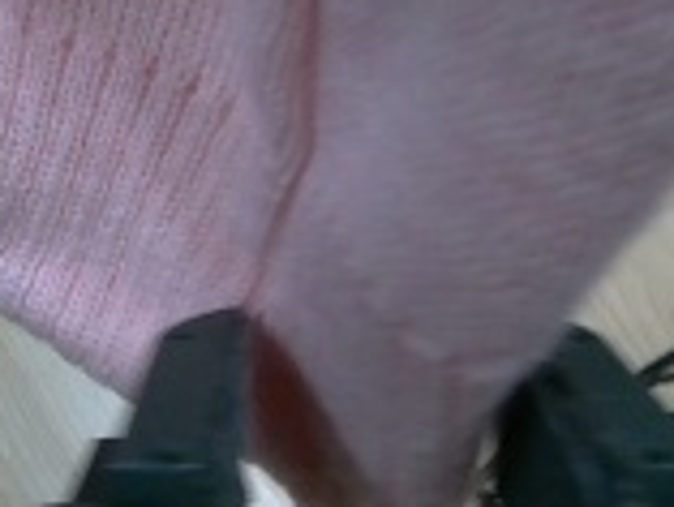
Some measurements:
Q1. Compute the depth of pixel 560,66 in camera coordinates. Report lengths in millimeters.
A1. I'd say 76 mm.

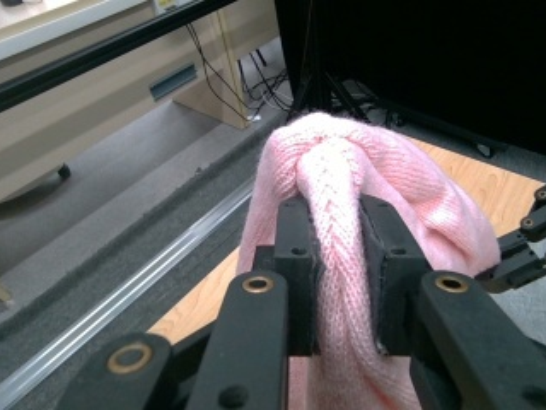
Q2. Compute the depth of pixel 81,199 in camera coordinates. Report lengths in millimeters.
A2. I'd say 1611 mm.

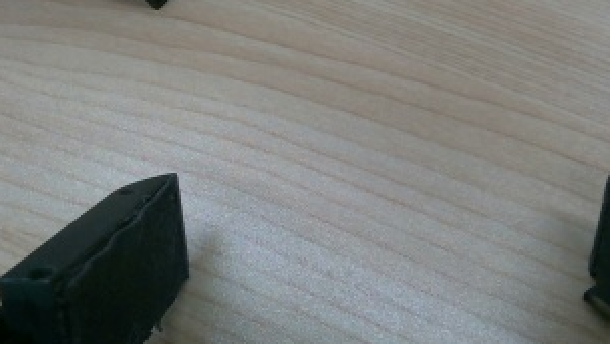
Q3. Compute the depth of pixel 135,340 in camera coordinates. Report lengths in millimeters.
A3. I'd say 70 mm.

